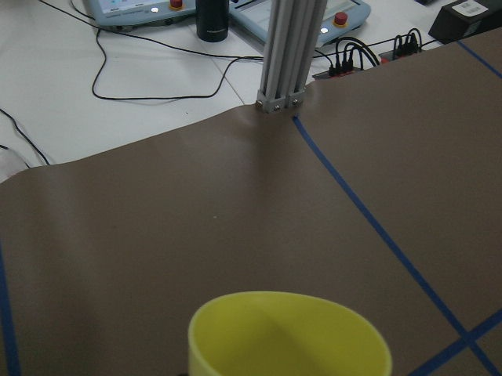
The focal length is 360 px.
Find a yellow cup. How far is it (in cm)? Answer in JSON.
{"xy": [253, 333], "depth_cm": 16.0}
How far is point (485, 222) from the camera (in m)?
0.45
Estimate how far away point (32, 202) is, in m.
0.40
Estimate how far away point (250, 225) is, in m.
0.41
